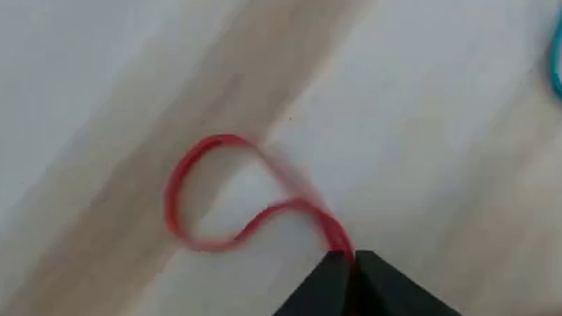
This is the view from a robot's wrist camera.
Along the viewing direction, how far away is pixel <96, 201>?
A. 219 mm B. 122 mm C. 392 mm
B
what depth is pixel <201, 246> at
A. 115 mm B. 39 mm C. 196 mm D. 67 mm
A
Need depth of pixel <361, 86> from the camera.
A. 360 mm B. 168 mm C. 114 mm D. 246 mm
C
Camera-to-pixel <188, 63> range?
A. 57 mm B. 12 mm C. 26 mm D. 124 mm
D
Estimate the true distance between pixel <201, 246> and pixel <410, 175>.
A. 55 mm B. 31 mm
A
Find the distance between pixel <410, 175> and the camera.
A. 76 mm B. 219 mm C. 154 mm D. 108 mm
D
Say the depth of pixel <284, 183>.
A. 114 mm B. 160 mm
A
Where along the depth axis is pixel <18, 51>, counting from the camera?
A. 78 mm B. 133 mm C. 227 mm
B
